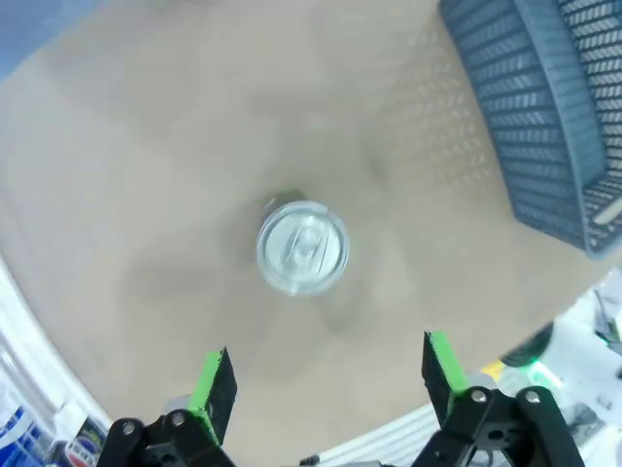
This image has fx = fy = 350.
Question: Which is farther from the spot the photo was taken from, the spot at pixel (168, 25) or the spot at pixel (169, 449)? Use a full sentence.
Answer: Depth comparison of the spot at pixel (168, 25) and the spot at pixel (169, 449): the farther is the spot at pixel (168, 25).

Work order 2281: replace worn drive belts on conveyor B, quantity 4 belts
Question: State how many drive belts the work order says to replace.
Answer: The work order says to replace 4 belts.

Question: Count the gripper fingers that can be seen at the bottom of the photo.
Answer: There are two gripper fingers.

Question: How far does the camera sit from the spot at pixel (278, 53)? Use a full sentence.
Answer: The photo places the spot at pixel (278, 53) at a depth of 0.294 meters.

Question: the depth at the spot at pixel (108, 194)? Use a full sentence.
Answer: The range from the camera to the spot at pixel (108, 194) is 0.302 meters.

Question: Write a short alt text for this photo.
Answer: A can seen from above on a beige surface, with a plastic basket nearby and two gripper fingers below.

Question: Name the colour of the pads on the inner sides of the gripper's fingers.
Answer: Bright green

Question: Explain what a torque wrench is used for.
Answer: A torque wrench is used to tighten a bolt or nut to a specific torque.

Question: Which has the larger depth value, the basket at (544, 117) or the spot at pixel (452, 193)? Use a full sentence.
Answer: Of the basket at (544, 117) and the spot at pixel (452, 193), the one with the larger depth is the spot at pixel (452, 193).

